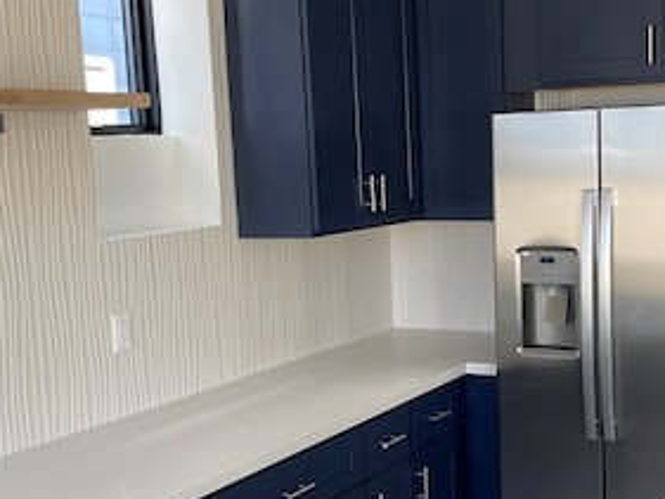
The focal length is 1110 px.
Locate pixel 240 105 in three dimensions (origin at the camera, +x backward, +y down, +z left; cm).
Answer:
(-363, -46, 29)

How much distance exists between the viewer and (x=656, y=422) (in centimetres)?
339

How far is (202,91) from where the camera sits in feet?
11.8

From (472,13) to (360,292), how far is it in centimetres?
116

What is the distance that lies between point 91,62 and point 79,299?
766 millimetres

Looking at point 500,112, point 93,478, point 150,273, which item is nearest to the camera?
point 93,478

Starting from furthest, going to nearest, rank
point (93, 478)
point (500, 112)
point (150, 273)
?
point (500, 112) → point (150, 273) → point (93, 478)

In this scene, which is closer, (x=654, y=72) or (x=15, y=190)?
(x=15, y=190)

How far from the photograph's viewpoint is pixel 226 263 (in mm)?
3627

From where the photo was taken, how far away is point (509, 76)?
12.9 ft

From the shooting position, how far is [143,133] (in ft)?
11.7

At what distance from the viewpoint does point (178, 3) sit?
11.7ft

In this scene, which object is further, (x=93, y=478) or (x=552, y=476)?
(x=552, y=476)

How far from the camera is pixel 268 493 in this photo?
9.22 feet

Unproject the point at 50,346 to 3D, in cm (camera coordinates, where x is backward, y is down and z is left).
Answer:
(-298, 25, 72)

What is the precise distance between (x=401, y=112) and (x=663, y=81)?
3.07 feet

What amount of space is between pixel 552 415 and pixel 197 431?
47.4 inches

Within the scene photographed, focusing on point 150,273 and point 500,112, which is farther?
point 500,112

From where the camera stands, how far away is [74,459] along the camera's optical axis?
2.79 metres

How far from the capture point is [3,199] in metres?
2.84

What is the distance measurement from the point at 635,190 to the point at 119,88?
5.29 ft

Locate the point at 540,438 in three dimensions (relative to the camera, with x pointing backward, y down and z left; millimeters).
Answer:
(-3594, 622, -684)

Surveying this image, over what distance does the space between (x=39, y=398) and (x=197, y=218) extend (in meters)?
0.91
